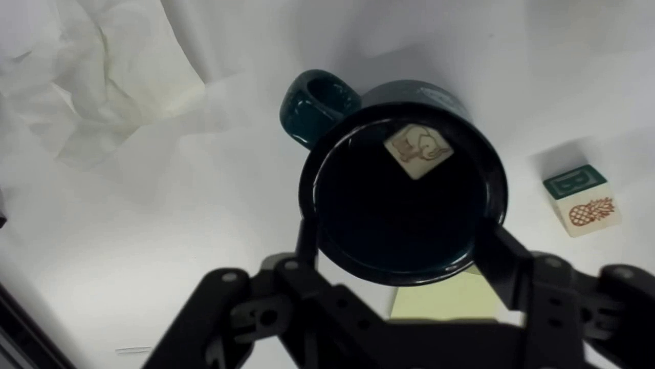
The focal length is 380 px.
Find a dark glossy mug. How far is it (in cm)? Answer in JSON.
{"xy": [399, 218], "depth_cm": 22.9}
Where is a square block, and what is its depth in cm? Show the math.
Location: (579, 188)
Edges: (571, 170), (594, 231)
Span in the image = sqrt((594 - 571)**2 + (231 - 170)**2) = 65 px
Real span ~ 4.1 cm
Depth = focal length * real span / span in the image = 380 * 4.1 / 65 = 24.0 cm
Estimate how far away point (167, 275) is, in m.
0.387
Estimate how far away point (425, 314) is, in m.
0.334
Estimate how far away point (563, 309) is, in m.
0.091
